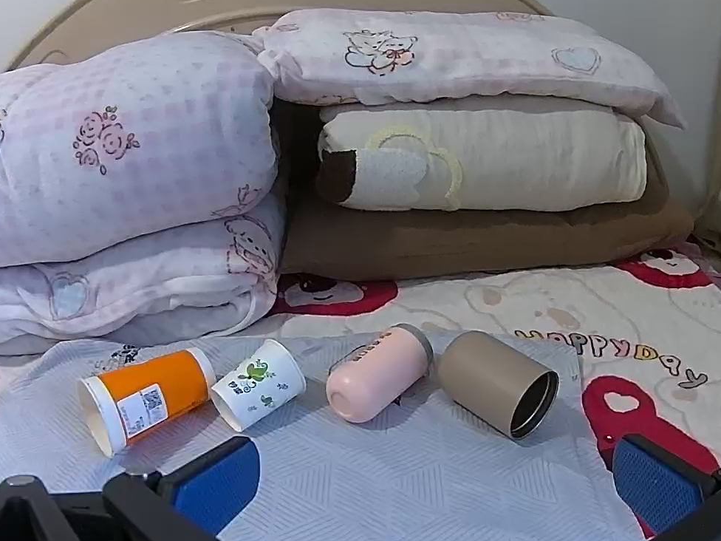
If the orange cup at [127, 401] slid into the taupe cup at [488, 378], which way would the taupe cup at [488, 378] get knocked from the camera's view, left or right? right
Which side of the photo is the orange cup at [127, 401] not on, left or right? right
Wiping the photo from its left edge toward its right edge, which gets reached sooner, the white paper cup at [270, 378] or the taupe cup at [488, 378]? the white paper cup
